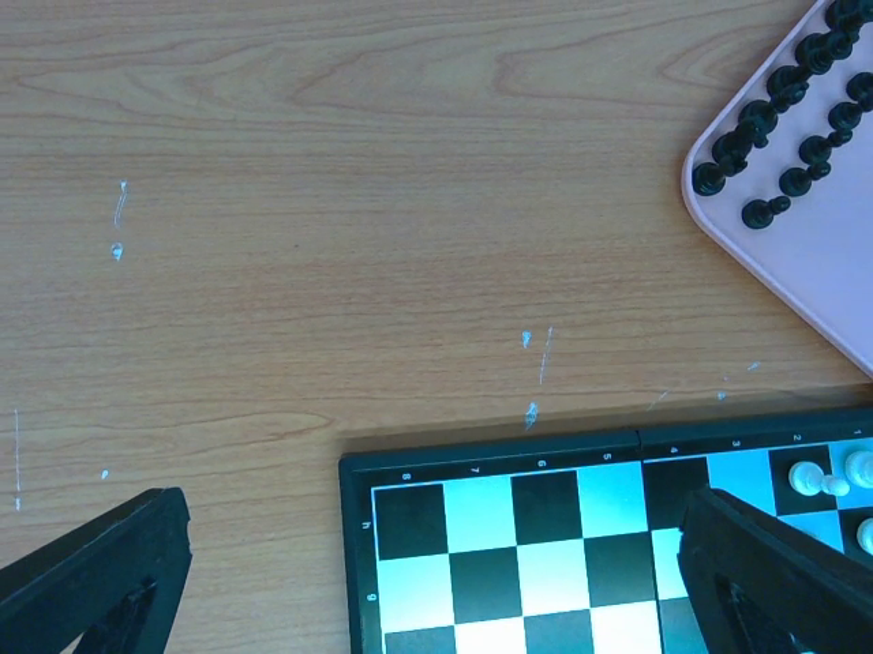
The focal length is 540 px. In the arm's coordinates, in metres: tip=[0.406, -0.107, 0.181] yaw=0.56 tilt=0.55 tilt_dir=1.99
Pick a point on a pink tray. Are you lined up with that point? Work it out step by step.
Pink tray: at (810, 258)
Where the gripper would land: (406, 440)
Offset right in the image ≈ 0.213 m
Offset up in the image ≈ 0.093 m
Image right, in the arm's axes = (cos(yaw), sin(yaw)) = (cos(0.56), sin(0.56)) = (0.847, 0.531)
Image up, in the arm's axes = (-sin(yaw), cos(yaw)) = (-0.531, 0.847)
Move = offset right × image right + offset up × image up = 0.213 × (0.847, 0.531) + 0.093 × (-0.531, 0.847) = (0.131, 0.192) m
Goal = tip + move = (0.406, -0.107) + (0.131, 0.192) = (0.537, 0.085) m
Distance to move = √(0.131² + 0.192²) = 0.232 m
Lined up (within 0.02 m)? 0.232 ≥ 0.02, so no
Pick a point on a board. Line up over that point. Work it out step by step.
Board: at (535, 545)
Where the gripper would land: (406, 440)
Offset right in the image ≈ 0.059 m
Offset up in the image ≈ -0.047 m
Image right, in the arm's axes = (cos(yaw), sin(yaw)) = (cos(0.56), sin(0.56)) = (0.847, 0.531)
Image up, in the arm's axes = (-sin(yaw), cos(yaw)) = (-0.531, 0.847)
Move = offset right × image right + offset up × image up = 0.059 × (0.847, 0.531) + (-0.047) × (-0.531, 0.847) = (0.075, -0.008) m
Goal = tip + move = (0.406, -0.107) + (0.075, -0.008) = (0.481, -0.115) m
Distance to move = √(0.075² + (-0.008)²) = 0.075 m
Already lined up (within 0.02 m)? 0.075 ≥ 0.02, so no
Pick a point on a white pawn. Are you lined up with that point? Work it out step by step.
White pawn: at (808, 477)
Where the gripper would land: (406, 440)
Offset right in the image ≈ 0.190 m
Offset up in the image ≈ -0.017 m
Image right, in the arm's axes = (cos(yaw), sin(yaw)) = (cos(0.56), sin(0.56)) = (0.847, 0.531)
Image up, in the arm's axes = (-sin(yaw), cos(yaw)) = (-0.531, 0.847)
Move = offset right × image right + offset up × image up = 0.190 × (0.847, 0.531) + (-0.017) × (-0.531, 0.847) = (0.170, 0.086) m
Goal = tip + move = (0.406, -0.107) + (0.170, 0.086) = (0.576, -0.021) m
Distance to move = √(0.170² + 0.086²) = 0.191 m
Lined up (within 0.02 m)? 0.191 ≥ 0.02, so no
